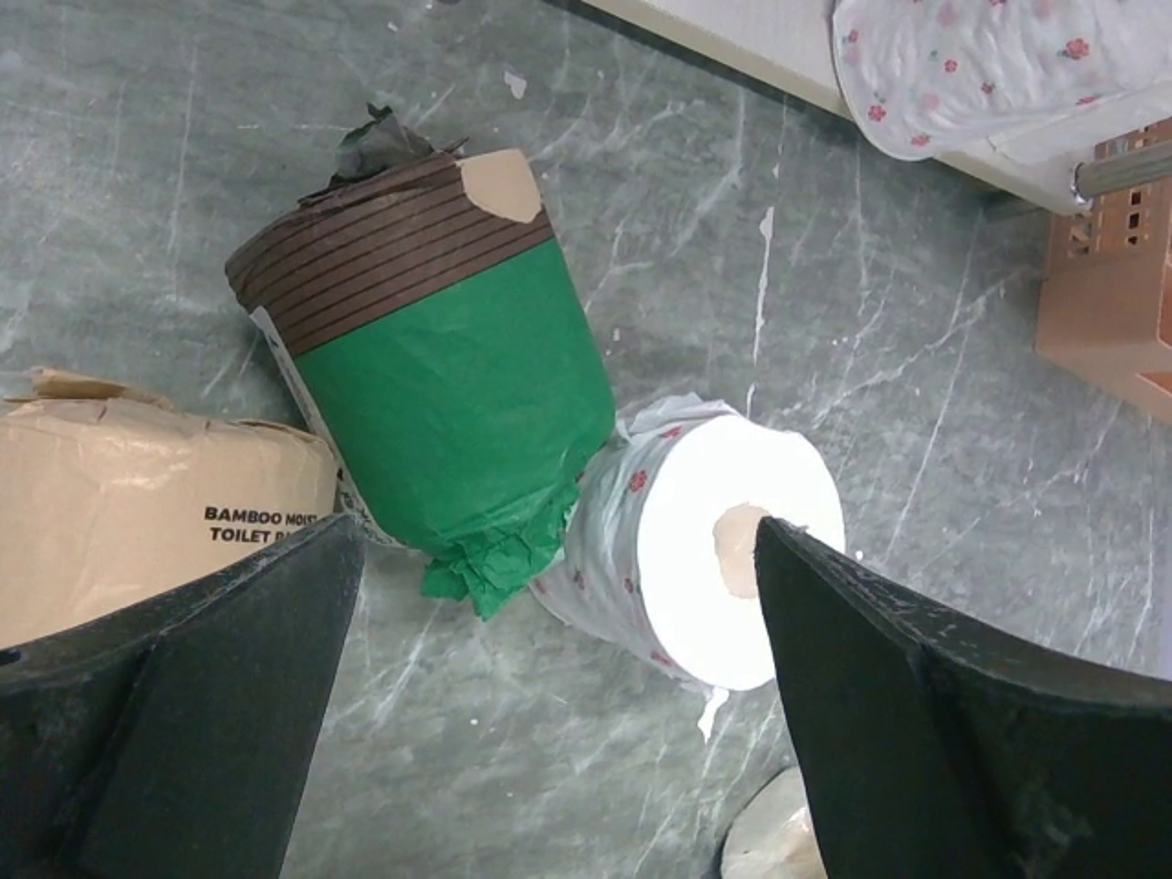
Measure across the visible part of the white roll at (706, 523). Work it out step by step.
Real size ≈ 10.3 cm
Edges: (638, 657), (756, 425)
Size in pixels = sqrt((756 - 638)^2 + (657 - 425)^2) = 260 px
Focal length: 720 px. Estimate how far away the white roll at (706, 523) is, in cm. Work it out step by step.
Depth = focal length * real size / size in pixels = 720 * 10.3 / 260 = 28.5 cm
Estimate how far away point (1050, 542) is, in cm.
61.6
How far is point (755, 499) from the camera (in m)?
0.29
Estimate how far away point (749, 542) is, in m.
0.29
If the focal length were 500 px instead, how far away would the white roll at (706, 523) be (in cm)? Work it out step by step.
Depth = focal length * real size / size in pixels = 500 * 10.3 / 260 = 19.8 cm
